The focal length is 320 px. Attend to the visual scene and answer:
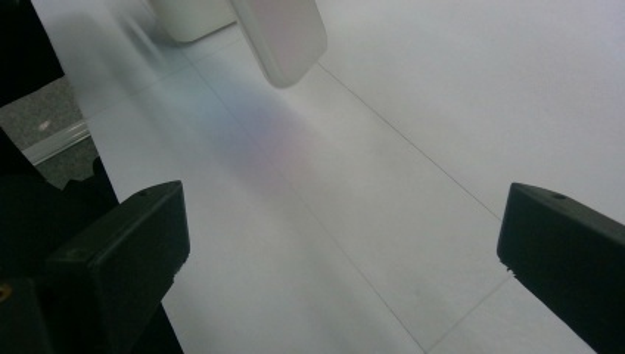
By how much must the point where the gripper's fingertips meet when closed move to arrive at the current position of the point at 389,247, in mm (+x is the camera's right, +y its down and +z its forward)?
(41, 38, 91)

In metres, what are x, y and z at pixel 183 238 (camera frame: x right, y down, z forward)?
(-0.035, 0.017, 0.087)

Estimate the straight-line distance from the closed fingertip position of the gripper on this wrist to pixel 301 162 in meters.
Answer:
0.13

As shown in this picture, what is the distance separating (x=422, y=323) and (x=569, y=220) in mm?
130

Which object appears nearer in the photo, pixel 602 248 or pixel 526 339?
pixel 602 248

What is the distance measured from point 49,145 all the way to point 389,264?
1637 mm

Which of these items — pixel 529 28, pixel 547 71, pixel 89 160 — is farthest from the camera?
pixel 89 160

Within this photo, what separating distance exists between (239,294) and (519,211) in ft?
0.53

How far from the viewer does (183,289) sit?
0.657 feet

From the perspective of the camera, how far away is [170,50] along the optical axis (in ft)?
1.06

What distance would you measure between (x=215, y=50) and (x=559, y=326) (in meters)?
0.34

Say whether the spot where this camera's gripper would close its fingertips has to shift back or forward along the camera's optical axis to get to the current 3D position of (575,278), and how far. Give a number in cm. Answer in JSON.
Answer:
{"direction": "back", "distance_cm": 4.1}

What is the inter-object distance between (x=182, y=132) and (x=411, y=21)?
0.797 ft

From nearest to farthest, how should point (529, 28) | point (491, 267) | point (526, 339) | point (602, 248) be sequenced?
point (602, 248) → point (526, 339) → point (491, 267) → point (529, 28)

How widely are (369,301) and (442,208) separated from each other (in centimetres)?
7.9

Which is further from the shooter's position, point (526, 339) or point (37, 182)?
point (37, 182)

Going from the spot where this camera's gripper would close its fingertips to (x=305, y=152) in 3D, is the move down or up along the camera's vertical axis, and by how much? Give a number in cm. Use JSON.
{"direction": "up", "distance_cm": 2.5}

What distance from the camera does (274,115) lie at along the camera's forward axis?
0.27 metres

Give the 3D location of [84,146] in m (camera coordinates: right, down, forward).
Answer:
(-0.944, -0.124, 1.321)

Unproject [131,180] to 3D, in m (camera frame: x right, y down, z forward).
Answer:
(-0.139, 0.003, 0.247)

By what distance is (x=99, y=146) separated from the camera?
268mm

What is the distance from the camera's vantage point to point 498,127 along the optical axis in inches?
9.50

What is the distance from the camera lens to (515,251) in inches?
3.44

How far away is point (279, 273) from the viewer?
0.659 ft

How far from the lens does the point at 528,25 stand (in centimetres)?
29.8

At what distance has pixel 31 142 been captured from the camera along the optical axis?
1359 millimetres

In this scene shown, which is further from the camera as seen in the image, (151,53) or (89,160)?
(89,160)
